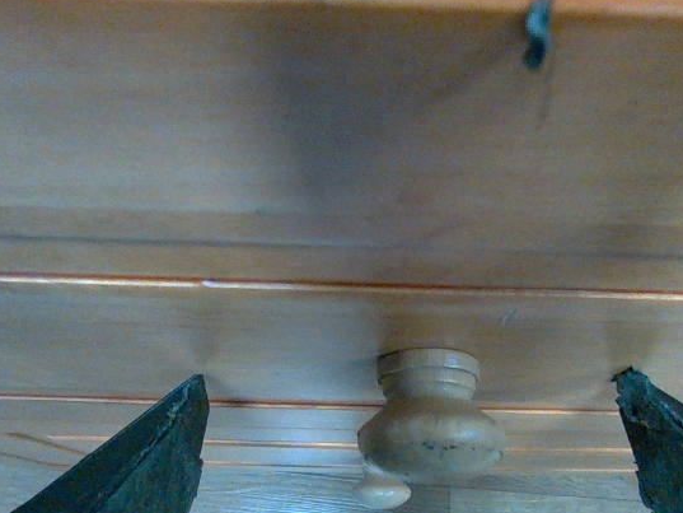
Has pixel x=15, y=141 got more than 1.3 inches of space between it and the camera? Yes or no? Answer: Yes
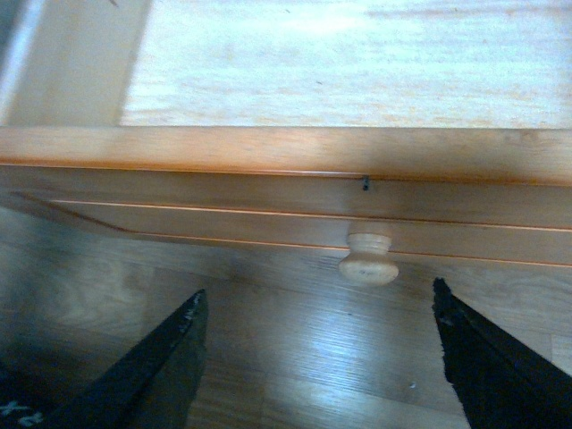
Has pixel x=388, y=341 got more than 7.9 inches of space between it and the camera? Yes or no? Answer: Yes
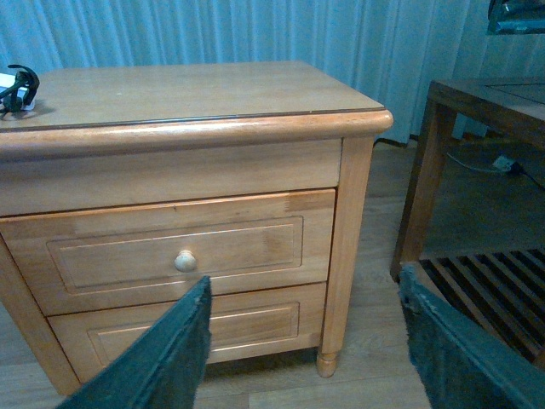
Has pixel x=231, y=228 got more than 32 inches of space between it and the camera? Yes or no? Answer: No
